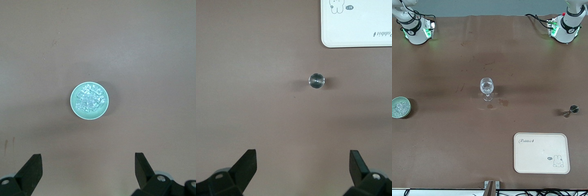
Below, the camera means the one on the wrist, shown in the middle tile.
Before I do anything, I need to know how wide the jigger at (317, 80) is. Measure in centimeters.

5.8 cm or so.

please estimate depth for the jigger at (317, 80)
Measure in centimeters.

Maybe 59.7 cm.

